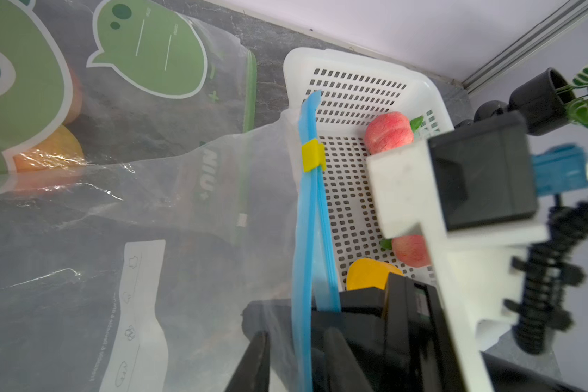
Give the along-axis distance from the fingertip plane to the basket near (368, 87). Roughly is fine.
About 12 in.
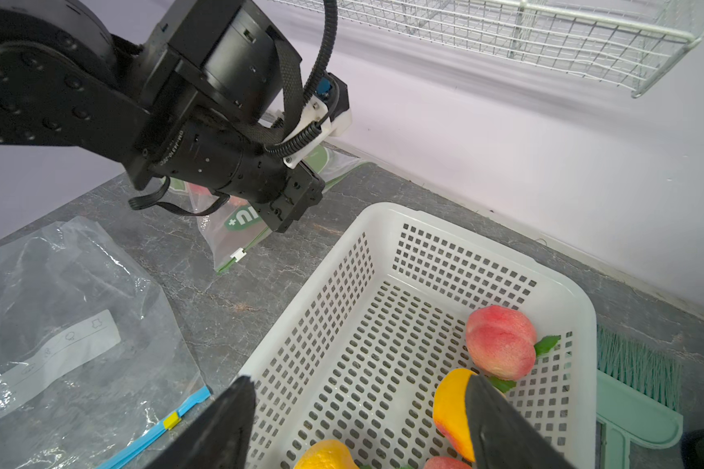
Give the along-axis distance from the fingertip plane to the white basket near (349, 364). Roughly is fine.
About 7 in.
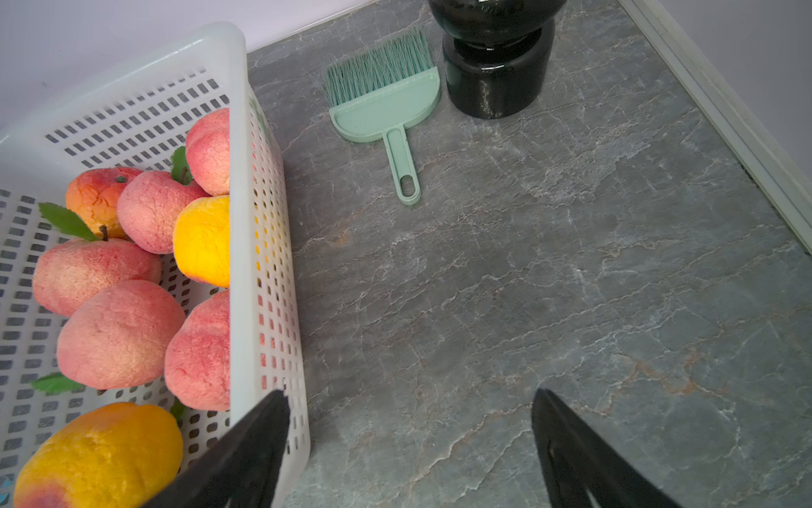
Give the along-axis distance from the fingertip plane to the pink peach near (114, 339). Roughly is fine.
About 3 in.
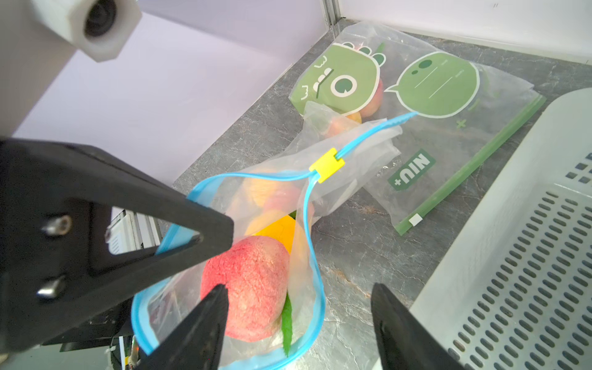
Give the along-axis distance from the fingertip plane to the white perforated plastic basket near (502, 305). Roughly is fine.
About 3 in.
